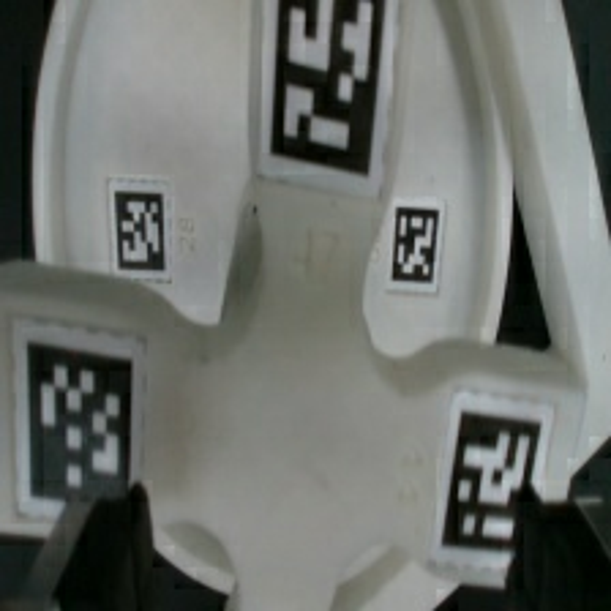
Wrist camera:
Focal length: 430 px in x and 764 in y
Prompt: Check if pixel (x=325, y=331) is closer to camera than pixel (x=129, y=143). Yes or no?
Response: Yes

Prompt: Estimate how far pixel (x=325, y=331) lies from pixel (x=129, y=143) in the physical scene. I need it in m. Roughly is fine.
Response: Roughly 0.13 m

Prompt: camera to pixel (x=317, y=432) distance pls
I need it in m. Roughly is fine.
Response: Roughly 0.09 m

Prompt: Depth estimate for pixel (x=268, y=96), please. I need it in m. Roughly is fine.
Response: Roughly 0.08 m

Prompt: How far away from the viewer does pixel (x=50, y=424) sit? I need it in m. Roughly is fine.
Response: Roughly 0.09 m

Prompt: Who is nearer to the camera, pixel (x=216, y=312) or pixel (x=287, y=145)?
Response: Pixel (x=287, y=145)

